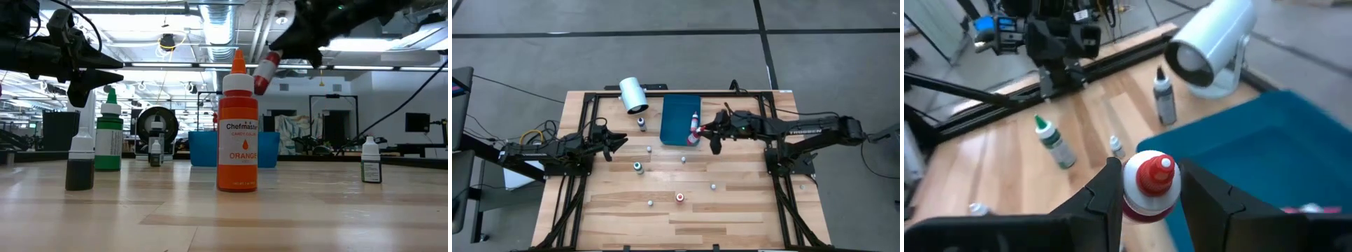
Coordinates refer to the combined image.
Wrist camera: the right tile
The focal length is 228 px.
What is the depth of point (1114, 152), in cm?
40.2
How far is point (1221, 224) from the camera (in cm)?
6.3
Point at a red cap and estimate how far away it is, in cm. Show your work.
Pixel: (1155, 178)
Endpoints: (1136, 175), (1174, 175)
Size in pixels = 1174 − 1136 = 38 px
True size ≈ 1.5 cm
Depth = focal length × true size / size in pixels = 228 × 1.5 / 38 = 9.0 cm
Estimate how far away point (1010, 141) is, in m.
0.525
